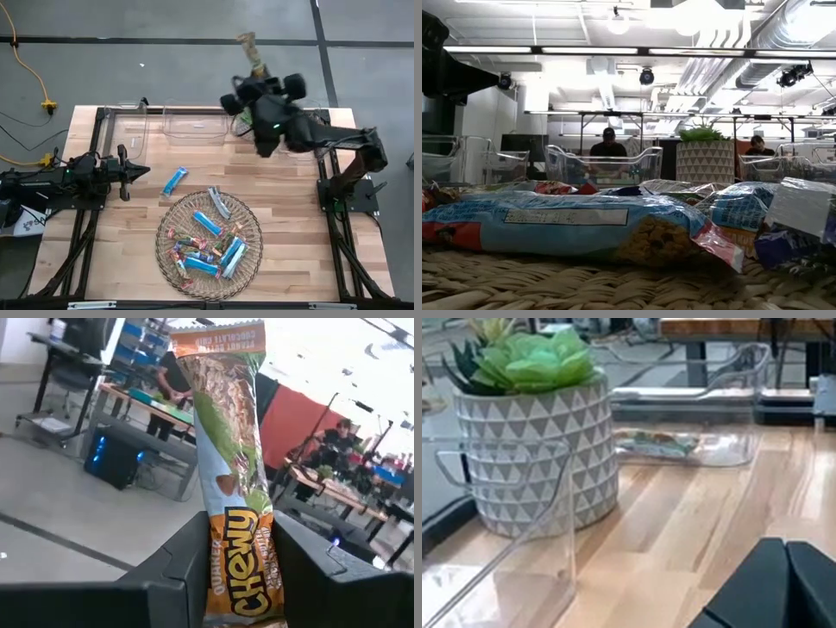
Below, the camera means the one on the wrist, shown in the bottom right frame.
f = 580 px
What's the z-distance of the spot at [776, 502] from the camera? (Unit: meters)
Somewhere near 0.536 m.

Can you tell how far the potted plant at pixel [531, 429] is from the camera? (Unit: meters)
Close to 0.490 m.

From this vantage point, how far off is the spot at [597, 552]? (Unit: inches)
Roughly 19.3 in from the viewpoint.

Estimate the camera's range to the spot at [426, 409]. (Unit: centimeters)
I'd say 461.0 cm.

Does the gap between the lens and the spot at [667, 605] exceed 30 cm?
yes

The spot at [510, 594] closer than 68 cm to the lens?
yes

